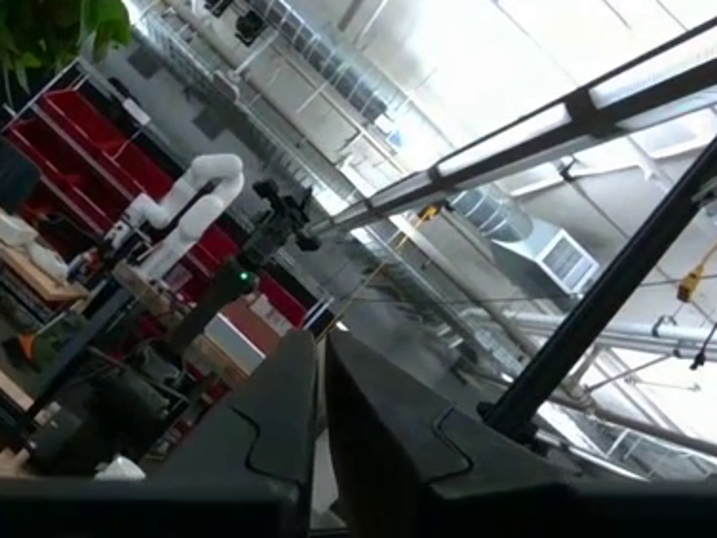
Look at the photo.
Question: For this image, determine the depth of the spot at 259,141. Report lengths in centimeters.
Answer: Seen from the camera, the spot at 259,141 lies at a depth of 455.1 cm.

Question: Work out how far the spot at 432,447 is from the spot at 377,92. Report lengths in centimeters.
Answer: A straight line from the spot at 432,447 to the spot at 377,92 would be 411.8 cm long.

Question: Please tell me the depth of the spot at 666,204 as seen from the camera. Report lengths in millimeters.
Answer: From the viewpoint of this photo, the spot at 666,204 is 866 mm away.

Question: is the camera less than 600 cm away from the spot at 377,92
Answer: Yes

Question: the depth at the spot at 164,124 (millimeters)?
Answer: Along the camera's viewing axis, the spot at 164,124 is 4400 mm out.

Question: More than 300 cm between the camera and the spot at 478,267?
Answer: Yes

